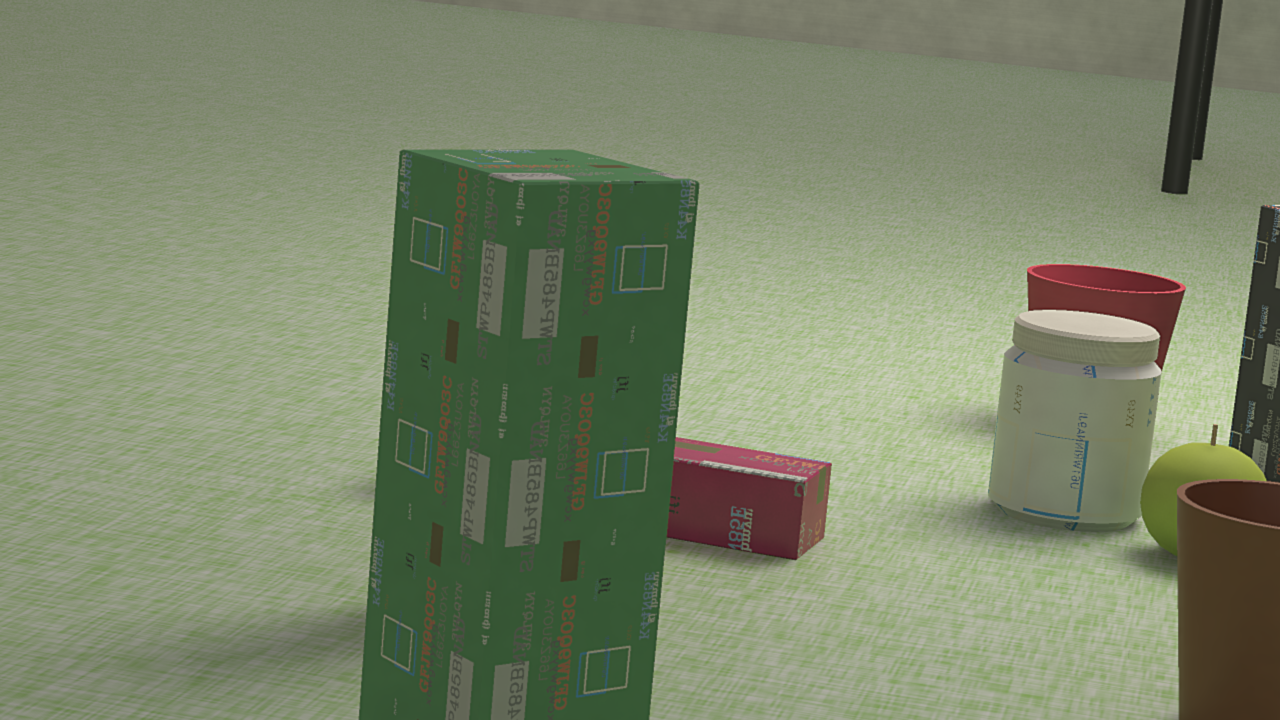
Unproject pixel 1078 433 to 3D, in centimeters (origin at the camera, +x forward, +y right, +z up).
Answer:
(131.3, 21.5, -3.6)

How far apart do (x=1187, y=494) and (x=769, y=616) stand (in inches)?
7.56

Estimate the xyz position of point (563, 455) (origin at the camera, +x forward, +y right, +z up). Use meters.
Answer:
(0.850, -0.024, -0.030)

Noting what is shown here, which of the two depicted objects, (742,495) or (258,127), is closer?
(742,495)

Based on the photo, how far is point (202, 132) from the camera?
2579mm

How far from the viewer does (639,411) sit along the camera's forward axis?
2.839 feet

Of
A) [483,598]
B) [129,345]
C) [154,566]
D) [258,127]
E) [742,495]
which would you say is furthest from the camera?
[258,127]

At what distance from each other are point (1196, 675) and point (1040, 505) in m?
0.307

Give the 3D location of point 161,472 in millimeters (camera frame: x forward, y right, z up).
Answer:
(1281, -229, -54)

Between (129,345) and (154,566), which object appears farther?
(129,345)

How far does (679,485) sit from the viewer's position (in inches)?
48.77

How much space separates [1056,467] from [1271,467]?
20.0 cm

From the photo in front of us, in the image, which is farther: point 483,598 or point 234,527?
point 234,527

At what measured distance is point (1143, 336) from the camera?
131.9 cm

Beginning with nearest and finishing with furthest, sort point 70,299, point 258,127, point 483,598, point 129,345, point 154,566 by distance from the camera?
point 483,598, point 154,566, point 129,345, point 70,299, point 258,127

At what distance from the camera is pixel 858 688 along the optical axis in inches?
41.22

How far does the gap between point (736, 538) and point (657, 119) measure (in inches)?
73.72

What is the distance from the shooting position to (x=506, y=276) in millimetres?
827

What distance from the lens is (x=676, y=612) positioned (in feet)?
3.698

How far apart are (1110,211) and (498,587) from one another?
184.4 centimetres

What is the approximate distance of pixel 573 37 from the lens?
4.156 metres

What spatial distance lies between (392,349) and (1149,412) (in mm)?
558

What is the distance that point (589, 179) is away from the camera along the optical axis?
83.9 cm
